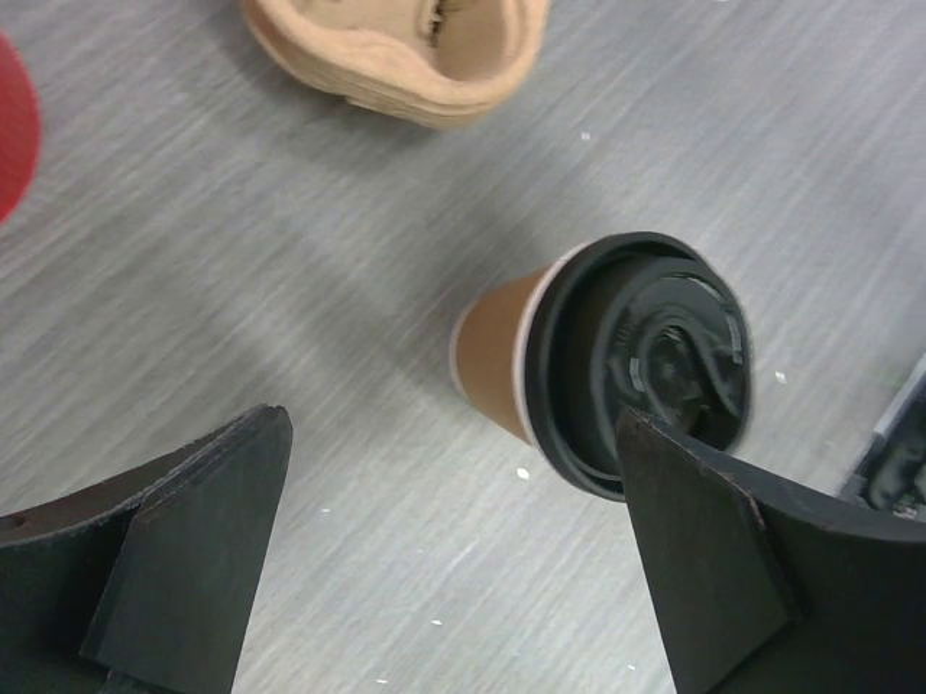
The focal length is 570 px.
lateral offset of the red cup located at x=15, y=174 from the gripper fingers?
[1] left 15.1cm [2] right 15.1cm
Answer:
[1] left 15.1cm
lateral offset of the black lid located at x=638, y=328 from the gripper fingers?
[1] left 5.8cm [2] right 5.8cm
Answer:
[2] right 5.8cm
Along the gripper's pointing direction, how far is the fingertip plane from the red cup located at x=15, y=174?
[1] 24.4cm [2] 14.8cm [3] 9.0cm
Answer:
[3] 9.0cm
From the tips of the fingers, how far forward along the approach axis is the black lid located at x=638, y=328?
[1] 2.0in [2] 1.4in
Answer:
[2] 1.4in
